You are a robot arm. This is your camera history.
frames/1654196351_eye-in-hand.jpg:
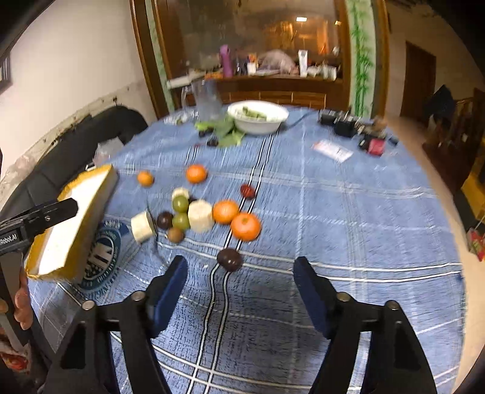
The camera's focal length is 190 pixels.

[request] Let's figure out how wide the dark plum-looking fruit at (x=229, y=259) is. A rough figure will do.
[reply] 1 inch
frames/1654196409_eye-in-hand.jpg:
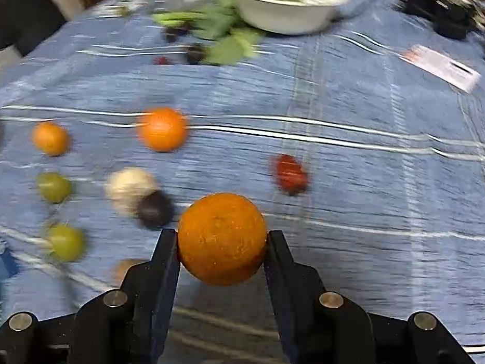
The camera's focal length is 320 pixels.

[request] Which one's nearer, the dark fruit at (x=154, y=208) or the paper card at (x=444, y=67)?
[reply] the dark fruit
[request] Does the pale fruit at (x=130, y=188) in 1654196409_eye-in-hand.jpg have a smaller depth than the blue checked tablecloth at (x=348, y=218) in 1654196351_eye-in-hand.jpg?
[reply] yes
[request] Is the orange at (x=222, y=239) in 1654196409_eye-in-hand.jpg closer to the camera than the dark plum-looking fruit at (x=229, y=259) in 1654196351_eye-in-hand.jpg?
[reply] yes
